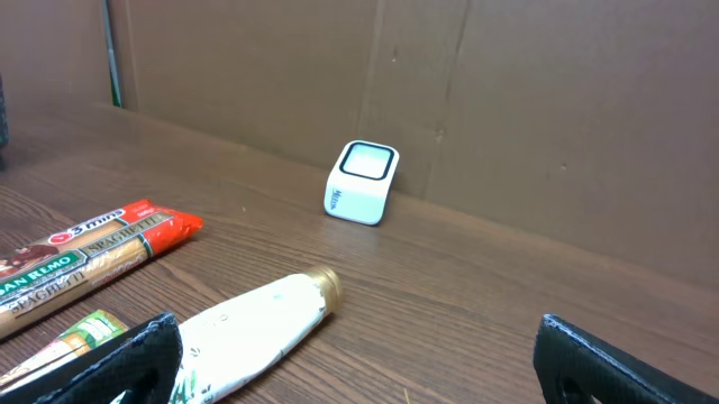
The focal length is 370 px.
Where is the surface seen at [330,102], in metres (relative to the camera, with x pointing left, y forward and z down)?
(0.047, 0.673, -0.180)

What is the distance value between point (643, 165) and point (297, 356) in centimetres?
51.5

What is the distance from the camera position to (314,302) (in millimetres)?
318

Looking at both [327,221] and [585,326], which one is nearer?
[585,326]

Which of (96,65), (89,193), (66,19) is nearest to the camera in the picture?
(89,193)

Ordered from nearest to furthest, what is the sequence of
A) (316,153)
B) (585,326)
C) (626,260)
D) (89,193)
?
(585,326) < (89,193) < (626,260) < (316,153)

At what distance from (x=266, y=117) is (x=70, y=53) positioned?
57.7cm

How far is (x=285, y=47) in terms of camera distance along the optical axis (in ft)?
2.223

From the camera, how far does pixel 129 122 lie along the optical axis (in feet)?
2.676

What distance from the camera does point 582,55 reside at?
48.5 centimetres

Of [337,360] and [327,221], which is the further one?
[327,221]

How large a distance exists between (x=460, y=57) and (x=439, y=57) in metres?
0.031

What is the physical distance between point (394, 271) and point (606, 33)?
1.346 feet

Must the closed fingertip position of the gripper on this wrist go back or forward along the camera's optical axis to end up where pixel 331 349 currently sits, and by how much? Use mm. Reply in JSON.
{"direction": "forward", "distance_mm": 226}

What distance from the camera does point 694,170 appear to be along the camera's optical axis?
47.3 centimetres

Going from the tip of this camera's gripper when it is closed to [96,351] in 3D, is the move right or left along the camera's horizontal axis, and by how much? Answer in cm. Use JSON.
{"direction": "left", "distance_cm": 5.1}

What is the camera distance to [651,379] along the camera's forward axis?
62mm

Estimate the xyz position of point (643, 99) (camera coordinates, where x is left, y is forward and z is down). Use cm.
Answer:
(-37.6, 47.2, -13.3)

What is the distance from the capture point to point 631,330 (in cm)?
40.0

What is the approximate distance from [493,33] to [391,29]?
0.516 ft

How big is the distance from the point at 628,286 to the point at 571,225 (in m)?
0.115

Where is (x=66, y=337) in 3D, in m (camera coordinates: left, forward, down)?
(0.195, 0.244, 0.092)

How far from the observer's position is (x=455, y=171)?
61.2 cm

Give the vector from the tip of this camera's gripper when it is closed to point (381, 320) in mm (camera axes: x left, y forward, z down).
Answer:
(-25, 266, 84)

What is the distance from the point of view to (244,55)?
0.727 meters

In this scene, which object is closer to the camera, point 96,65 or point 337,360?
point 337,360

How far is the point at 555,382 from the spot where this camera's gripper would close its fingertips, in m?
0.049
